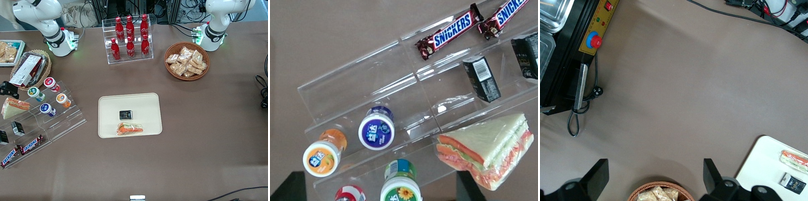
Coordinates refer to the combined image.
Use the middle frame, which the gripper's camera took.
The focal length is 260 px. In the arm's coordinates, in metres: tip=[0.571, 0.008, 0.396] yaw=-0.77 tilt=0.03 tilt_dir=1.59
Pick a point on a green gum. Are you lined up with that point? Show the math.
Green gum: pixel (399, 199)
Going straight down, the gripper lands at: (400, 89)
Offset right in the picture ~ 0.002 m
Offset up in the picture ~ -0.121 m
Picture right, in the arm's axes = (cos(yaw), sin(yaw)) = (cos(-0.77), sin(-0.77)) = (0.718, -0.696)
Picture up, in the arm's axes = (-sin(yaw), cos(yaw)) = (0.696, 0.718)
Move = offset right * picture right + offset up * picture up = 0.002 * (0.718, -0.696) + (-0.121) * (0.696, 0.718) = (-0.083, -0.088) m
Goal = tip + move = (0.571, 0.008) + (-0.083, -0.088) = (0.488, -0.080) m
Distance to move = sqrt((-0.083)**2 + (-0.088)**2) = 0.121 m
Lined up (within 0.02 m)? 0.121 >= 0.02, so no
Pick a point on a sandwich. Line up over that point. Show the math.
Sandwich: pixel (486, 148)
Going straight down, the gripper lands at: (400, 89)
Offset right in the picture ~ 0.114 m
Offset up in the picture ~ -0.048 m
Picture right, in the arm's axes = (cos(yaw), sin(yaw)) = (cos(-0.77), sin(-0.77)) = (0.718, -0.696)
Picture up, in the arm's axes = (-sin(yaw), cos(yaw)) = (0.696, 0.718)
Move = offset right * picture right + offset up * picture up = 0.114 * (0.718, -0.696) + (-0.048) * (0.696, 0.718) = (0.048, -0.114) m
Goal = tip + move = (0.571, 0.008) + (0.048, -0.114) = (0.619, -0.106) m
Distance to move = sqrt(0.048**2 + (-0.114)**2) = 0.124 m
Lined up to begin with (within 0.02 m)? 0.124 >= 0.02, so no
